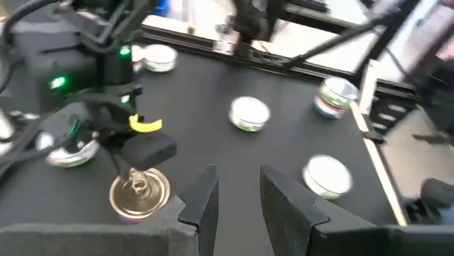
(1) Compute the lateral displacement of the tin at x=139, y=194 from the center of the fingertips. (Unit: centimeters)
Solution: Measured sideways from the fingers, the position of the tin at x=139, y=194 is 14.2cm left.
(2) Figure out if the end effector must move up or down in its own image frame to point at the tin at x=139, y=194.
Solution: To aim directly at the tin at x=139, y=194, the end effector must shift, in its own camera frame, down.
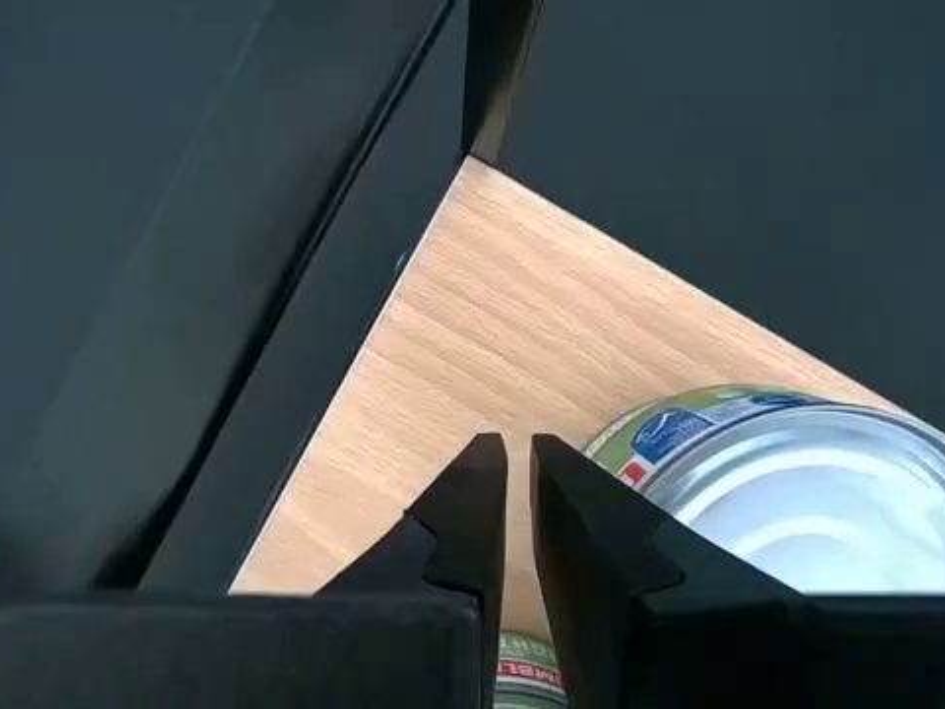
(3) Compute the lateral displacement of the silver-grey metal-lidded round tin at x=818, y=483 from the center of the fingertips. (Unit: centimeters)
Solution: Measured sideways from the fingers, the position of the silver-grey metal-lidded round tin at x=818, y=483 is 5.6cm right.
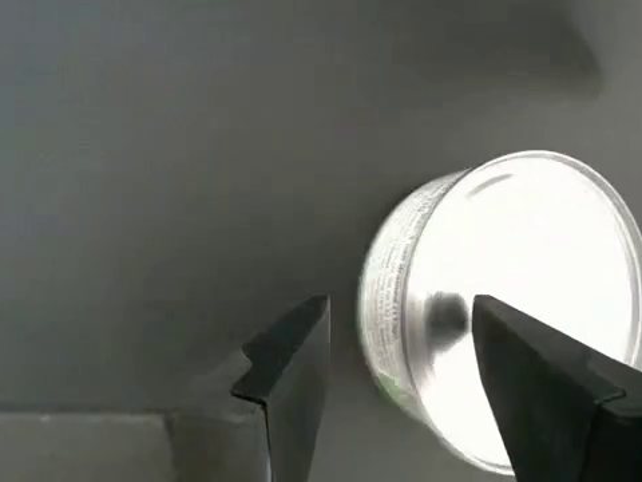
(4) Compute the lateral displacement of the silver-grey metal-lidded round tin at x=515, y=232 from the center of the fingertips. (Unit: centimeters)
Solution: Measured sideways from the fingers, the position of the silver-grey metal-lidded round tin is 3.3cm right.
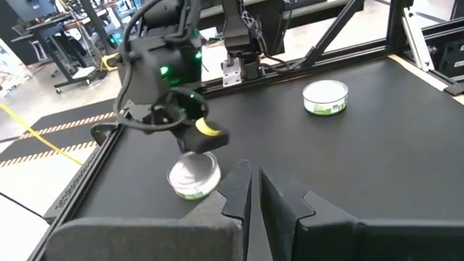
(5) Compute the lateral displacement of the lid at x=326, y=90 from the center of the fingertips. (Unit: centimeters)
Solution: Measured sideways from the fingers, the position of the lid at x=326, y=90 is 17.5cm right.
